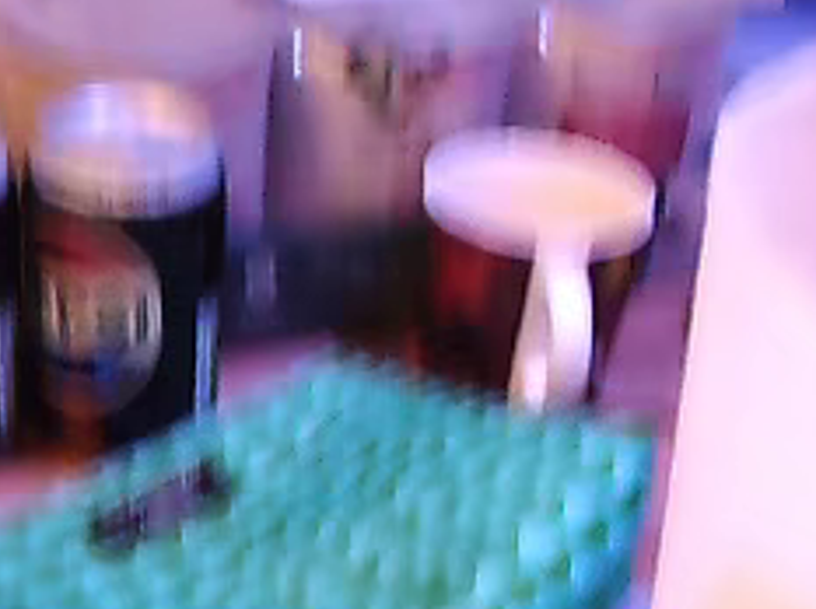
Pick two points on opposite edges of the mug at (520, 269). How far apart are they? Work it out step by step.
True span ~ 7.2 cm
Endpoints: (429, 269), (639, 269)
Span in the image = 639 - 429 = 210 px
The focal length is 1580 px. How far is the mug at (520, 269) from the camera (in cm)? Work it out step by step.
Distance = focal length * true span / span in the image = 1580 * 7.2 / 210 = 54.2 cm
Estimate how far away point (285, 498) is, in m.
0.49
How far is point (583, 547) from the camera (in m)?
0.43
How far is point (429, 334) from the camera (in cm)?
57.7
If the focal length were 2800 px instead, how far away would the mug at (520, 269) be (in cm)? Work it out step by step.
Distance = focal length * true span / span in the image = 2800 * 7.2 / 210 = 96.0 cm
